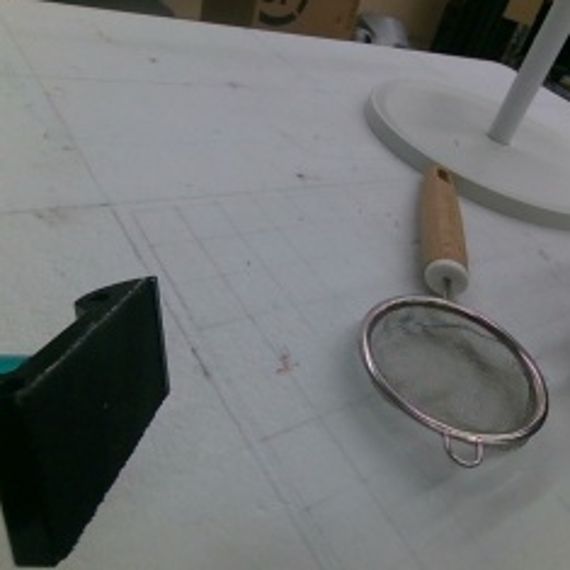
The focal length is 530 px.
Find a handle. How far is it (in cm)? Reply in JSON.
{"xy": [445, 253], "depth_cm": 22.8}
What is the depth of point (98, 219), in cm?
20.6
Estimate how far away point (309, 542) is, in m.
0.130
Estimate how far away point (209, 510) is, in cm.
12.9
